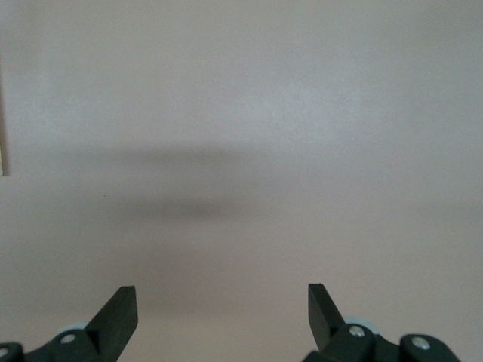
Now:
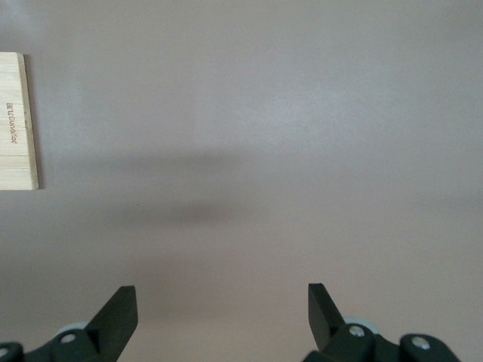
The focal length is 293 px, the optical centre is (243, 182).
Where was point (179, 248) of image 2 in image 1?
[146, 241]
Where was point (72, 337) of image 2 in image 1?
on the gripper
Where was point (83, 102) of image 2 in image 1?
[50, 88]
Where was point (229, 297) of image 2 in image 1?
[195, 292]
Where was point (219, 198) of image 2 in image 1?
[188, 192]
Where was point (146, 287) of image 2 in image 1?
[112, 279]
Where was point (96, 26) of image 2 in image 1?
[65, 10]
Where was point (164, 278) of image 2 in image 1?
[130, 271]
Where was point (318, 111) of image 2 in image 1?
[289, 108]
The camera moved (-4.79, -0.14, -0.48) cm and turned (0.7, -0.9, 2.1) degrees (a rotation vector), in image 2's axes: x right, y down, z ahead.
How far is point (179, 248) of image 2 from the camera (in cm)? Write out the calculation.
Same point in image 1: (146, 241)
Lens distortion: small
With the camera's turn undone = (146, 241) rotated by (-0.7, 0.9, -2.1) degrees = (153, 248)
Disparity in x = 153 - 179 = -26 px
Pixels from centre = 153 - 243 = -90 px
Depth = (focal length × move right - pixels from centre × move ahead) / disparity = (293 × (-4.79) - (-90) × (-0.48)) / (-26) = (-1403.47 - 43.2) / (-26) = -1446.67 / (-26) = 55.6 cm
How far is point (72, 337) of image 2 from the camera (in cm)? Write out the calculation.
Same point in image 1: it moves with the camera, so can't triangulate
Depth by eye ≈ 10.3 cm
